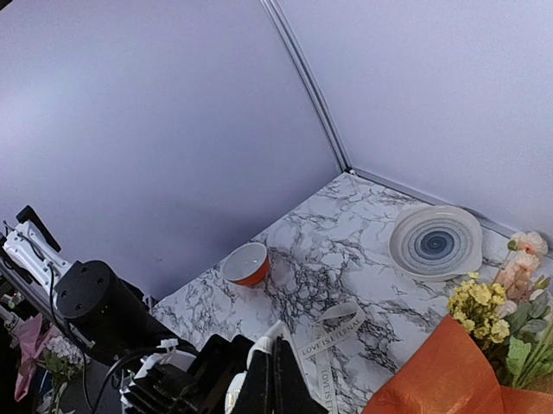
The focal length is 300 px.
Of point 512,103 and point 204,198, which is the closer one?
point 512,103

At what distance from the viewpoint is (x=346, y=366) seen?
40.9 centimetres

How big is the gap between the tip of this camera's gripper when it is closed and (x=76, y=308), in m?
0.176

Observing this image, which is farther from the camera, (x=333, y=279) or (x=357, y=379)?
(x=333, y=279)

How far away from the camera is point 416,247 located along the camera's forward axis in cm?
51.9

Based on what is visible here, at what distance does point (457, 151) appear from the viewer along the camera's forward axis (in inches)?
19.28

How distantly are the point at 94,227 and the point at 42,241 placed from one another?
16.48 inches

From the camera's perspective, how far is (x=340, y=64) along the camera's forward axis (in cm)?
65.5

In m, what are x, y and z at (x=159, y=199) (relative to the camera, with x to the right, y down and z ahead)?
(-0.293, -0.012, 0.761)

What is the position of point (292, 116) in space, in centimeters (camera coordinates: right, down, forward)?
(6.7, -25.4, 84.0)

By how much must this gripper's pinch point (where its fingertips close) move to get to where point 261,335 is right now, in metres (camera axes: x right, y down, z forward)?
(-0.016, 0.201, 0.446)

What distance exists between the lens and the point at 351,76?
0.652 metres

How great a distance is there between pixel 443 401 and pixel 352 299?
0.266m

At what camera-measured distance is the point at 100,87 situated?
615 mm

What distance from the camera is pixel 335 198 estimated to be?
0.800 metres

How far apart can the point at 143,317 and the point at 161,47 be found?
659 mm

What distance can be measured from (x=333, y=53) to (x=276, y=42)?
190 millimetres

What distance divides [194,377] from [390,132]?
2.110 feet

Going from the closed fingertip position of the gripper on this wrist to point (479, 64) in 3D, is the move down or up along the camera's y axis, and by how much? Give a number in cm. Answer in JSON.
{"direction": "up", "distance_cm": 26.5}

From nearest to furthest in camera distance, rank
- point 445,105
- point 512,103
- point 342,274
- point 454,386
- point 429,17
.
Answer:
1. point 454,386
2. point 512,103
3. point 429,17
4. point 445,105
5. point 342,274

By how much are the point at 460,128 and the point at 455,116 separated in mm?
26

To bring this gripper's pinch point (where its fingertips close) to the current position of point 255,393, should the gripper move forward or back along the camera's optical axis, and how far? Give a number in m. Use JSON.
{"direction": "back", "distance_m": 0.030}

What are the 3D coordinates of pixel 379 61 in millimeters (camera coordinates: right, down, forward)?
(227, -293, 537)

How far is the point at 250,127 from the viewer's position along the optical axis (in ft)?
2.623

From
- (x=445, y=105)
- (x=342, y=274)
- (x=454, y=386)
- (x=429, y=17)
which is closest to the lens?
(x=454, y=386)

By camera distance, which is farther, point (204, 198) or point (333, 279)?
point (204, 198)

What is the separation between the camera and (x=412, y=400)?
11.08 inches
